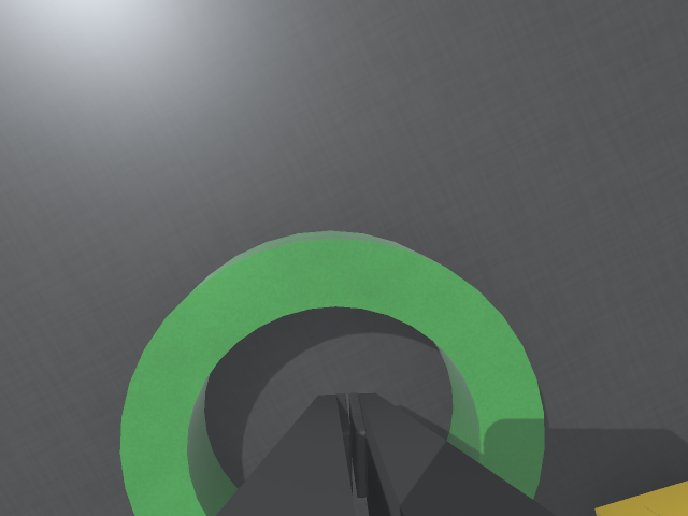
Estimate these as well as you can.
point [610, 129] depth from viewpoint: 15 cm
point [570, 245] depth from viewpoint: 15 cm
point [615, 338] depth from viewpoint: 16 cm
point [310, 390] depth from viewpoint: 15 cm
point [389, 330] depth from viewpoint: 15 cm
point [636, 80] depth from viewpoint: 15 cm
